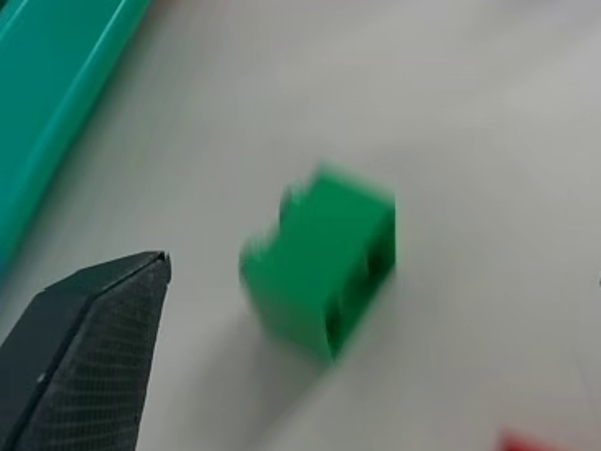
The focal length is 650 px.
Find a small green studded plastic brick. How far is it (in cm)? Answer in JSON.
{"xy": [312, 277], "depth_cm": 14.2}
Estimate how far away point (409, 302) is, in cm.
16.0
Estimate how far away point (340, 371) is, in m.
0.15
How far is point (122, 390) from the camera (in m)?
0.08
